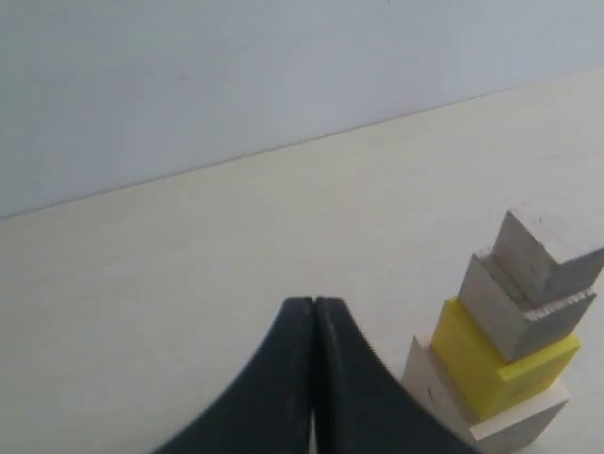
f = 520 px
### Report the depth value at the spot at (260,145). In mm, please. A rough figure will do. Spell it out.
Six hundred forty-four millimetres

### Report the depth value at the spot at (563,274). In mm, please. A rough figure will do. Spell it out.
Two hundred sixty-seven millimetres

### Report the depth value at the spot at (550,291). In mm, please. A rough figure will do. Spell it out.
Two hundred seventy-six millimetres

